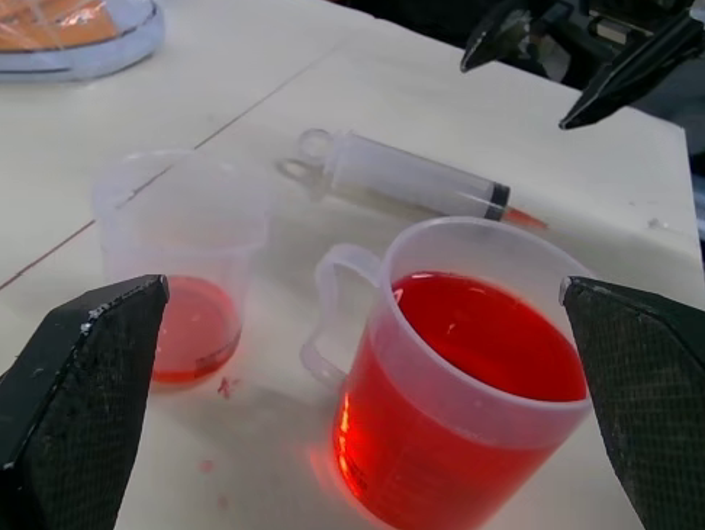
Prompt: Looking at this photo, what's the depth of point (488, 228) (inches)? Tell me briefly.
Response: The distance from the camera to point (488, 228) is 9.4 in.

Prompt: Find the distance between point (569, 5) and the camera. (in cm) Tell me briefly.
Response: The distance from the camera to point (569, 5) is 35.3 cm.

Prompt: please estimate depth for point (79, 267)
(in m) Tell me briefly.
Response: The distance between the lens and point (79, 267) is 0.299 m.

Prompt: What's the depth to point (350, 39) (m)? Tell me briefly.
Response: The estimated depth of point (350, 39) from the camera is 0.647 m.

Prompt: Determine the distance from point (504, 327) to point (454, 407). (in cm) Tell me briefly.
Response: The straight-line distance between point (504, 327) and point (454, 407) is 7.4 cm.

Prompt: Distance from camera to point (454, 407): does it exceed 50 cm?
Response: No.

